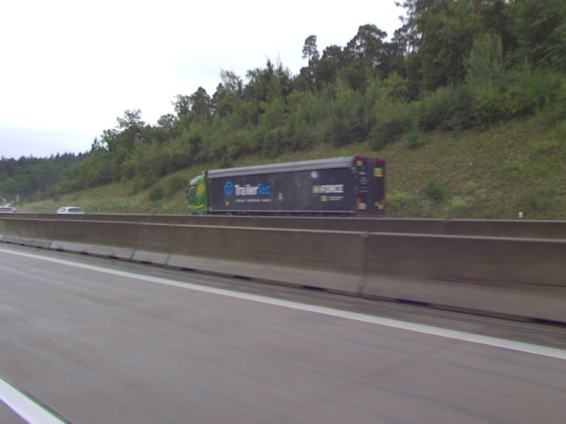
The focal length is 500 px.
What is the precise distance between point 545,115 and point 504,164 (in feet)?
17.1

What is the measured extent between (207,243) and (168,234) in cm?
175

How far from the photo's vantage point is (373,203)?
24603 mm

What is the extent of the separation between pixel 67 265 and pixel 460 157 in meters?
30.0

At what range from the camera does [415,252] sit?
7391 mm

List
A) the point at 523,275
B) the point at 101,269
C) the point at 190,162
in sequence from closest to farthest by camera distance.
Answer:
the point at 523,275 → the point at 101,269 → the point at 190,162

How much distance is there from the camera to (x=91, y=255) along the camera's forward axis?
15.7 m

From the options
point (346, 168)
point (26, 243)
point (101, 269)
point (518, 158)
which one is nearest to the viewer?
point (101, 269)

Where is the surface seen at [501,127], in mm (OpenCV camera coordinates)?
(16799, -6339, 36893)

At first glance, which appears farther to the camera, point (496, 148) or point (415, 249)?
point (496, 148)

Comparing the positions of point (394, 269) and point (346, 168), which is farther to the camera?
point (346, 168)

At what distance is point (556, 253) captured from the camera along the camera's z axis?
5.89 meters

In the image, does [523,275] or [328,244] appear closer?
[523,275]

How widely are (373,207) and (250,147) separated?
38.0 meters

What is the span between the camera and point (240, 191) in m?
33.1

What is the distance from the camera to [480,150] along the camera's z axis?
117 feet

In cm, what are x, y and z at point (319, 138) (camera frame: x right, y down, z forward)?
(416, -801, 5539)

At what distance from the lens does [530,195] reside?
28451 mm

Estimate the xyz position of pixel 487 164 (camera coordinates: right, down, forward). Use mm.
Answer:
(14341, -3228, 33795)

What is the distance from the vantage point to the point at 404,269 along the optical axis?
24.5 feet

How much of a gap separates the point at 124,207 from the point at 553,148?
183ft

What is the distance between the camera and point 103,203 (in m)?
76.3

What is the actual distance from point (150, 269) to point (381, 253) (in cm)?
664
